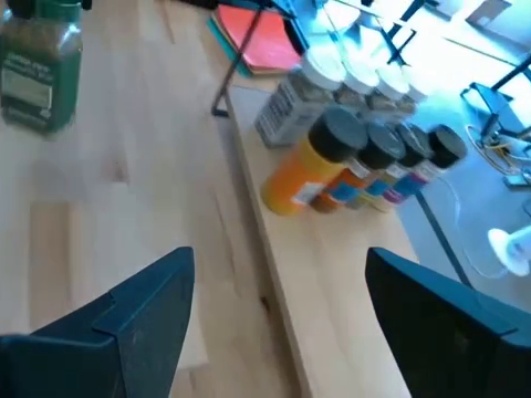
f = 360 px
[INFO] the green-lidded jar @ 39,23 offset from the jaw tips along pointing direction (cm): 15.4
[INFO] the orange jar @ 314,161 offset from the jaw tips along pointing direction (cm): 19.5
[INFO] in-plane offset from the gripper axis to the green-lidded jar @ 39,23 (cm; positive means left and down): (14.3, -8.2)
[INFO] the orange jar @ 314,161 L/R of the fingertips: right
